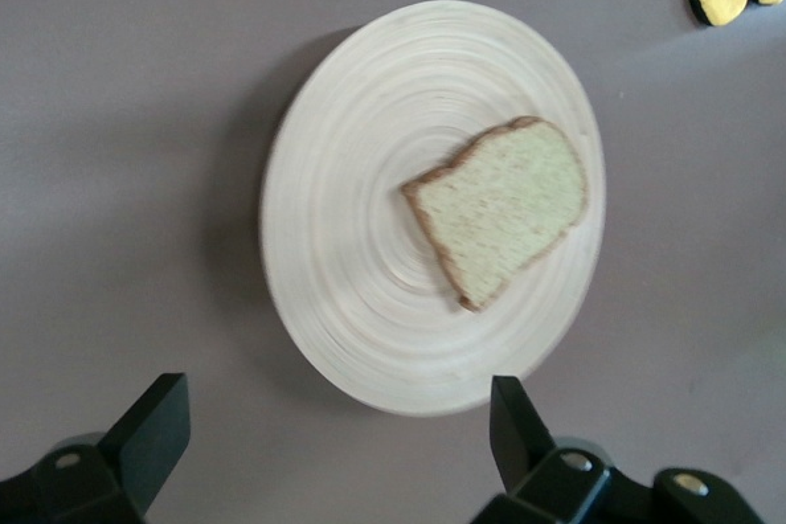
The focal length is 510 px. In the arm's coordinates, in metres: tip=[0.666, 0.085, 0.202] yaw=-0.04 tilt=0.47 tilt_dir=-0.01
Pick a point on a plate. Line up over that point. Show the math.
Plate: at (434, 73)
Spot straight below the gripper: (222, 288)
Offset right in the image ≈ 0.152 m
Offset up in the image ≈ 0.146 m
Image right, in the arm's axes = (cos(yaw), sin(yaw)) = (cos(-0.04), sin(-0.04)) = (0.999, -0.040)
Image up, in the arm's axes = (-sin(yaw), cos(yaw)) = (0.040, 0.999)
Move = offset right × image right + offset up × image up = 0.152 × (0.999, -0.040) + 0.146 × (0.040, 0.999) = (0.158, 0.140) m
New position = tip + move = (0.666, 0.085) + (0.158, 0.140) = (0.824, 0.225) m
Distance to move = √(0.158² + 0.140²) = 0.211 m
Lined up already (within 0.02 m)? 0.211 ≥ 0.02, so no
